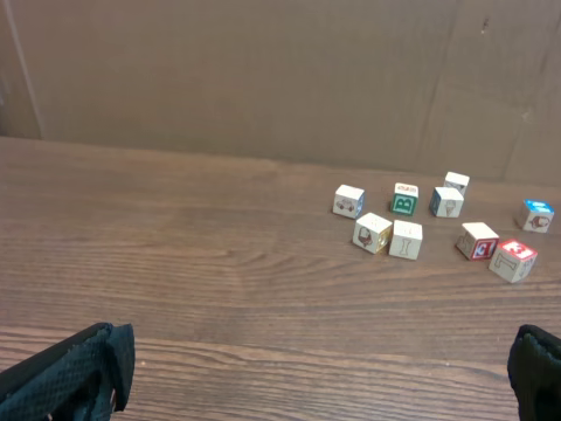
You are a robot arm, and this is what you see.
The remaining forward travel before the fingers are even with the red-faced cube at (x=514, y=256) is 25.7 centimeters.
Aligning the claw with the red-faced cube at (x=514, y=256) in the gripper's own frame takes 21.2 centimeters to the right and 13.9 centimeters down.
